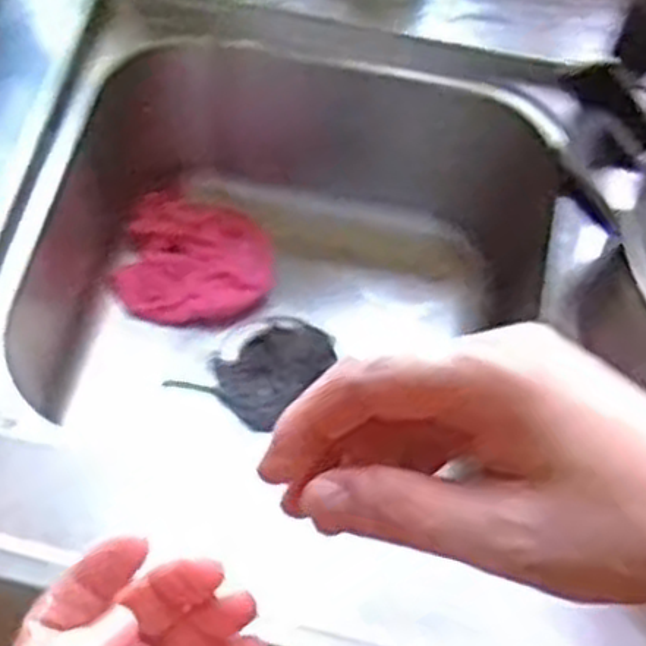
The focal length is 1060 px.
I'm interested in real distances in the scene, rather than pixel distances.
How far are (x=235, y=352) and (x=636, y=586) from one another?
0.657 m

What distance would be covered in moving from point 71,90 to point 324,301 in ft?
1.010

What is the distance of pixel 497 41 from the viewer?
0.857m

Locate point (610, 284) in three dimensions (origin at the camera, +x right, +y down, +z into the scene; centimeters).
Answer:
(16.2, -2.0, 62.5)

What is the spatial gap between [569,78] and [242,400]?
36.5 centimetres

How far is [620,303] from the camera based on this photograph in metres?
0.616

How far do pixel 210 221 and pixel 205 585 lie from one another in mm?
649

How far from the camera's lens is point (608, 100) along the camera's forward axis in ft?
2.323

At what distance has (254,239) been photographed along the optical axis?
93.9cm

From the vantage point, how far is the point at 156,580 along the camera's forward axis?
1.050 feet

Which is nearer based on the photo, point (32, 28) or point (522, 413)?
point (522, 413)

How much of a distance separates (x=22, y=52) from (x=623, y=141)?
0.433 m

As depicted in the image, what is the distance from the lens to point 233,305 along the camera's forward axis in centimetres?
92.1

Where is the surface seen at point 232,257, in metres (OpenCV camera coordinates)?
(-0.080, -0.056, 0.928)

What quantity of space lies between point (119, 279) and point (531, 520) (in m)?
0.691

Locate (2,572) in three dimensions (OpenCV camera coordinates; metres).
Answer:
(-0.185, 0.143, 0.590)

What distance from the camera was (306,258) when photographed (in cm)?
96.8

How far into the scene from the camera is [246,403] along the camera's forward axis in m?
0.901

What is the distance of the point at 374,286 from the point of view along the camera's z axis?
3.179 feet

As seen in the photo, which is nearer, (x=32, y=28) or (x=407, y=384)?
(x=407, y=384)

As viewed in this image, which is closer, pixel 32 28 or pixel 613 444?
pixel 613 444
